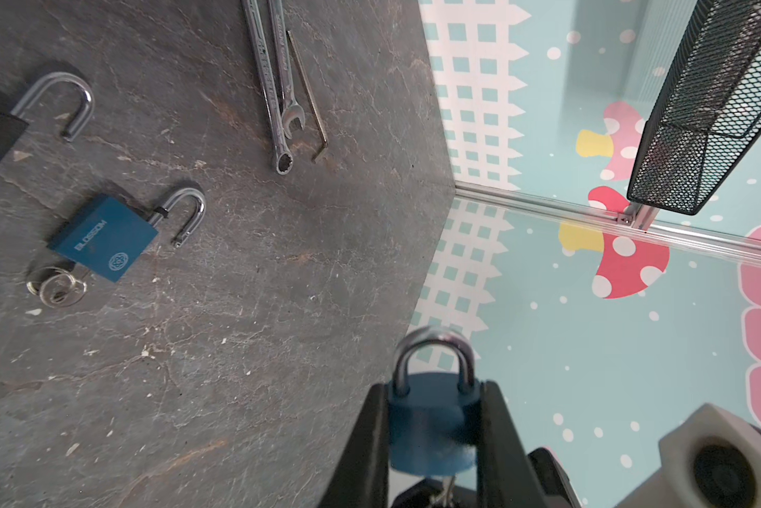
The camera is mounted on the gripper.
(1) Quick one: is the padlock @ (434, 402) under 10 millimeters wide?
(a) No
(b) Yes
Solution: (a)
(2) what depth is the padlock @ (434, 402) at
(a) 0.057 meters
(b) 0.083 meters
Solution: (b)
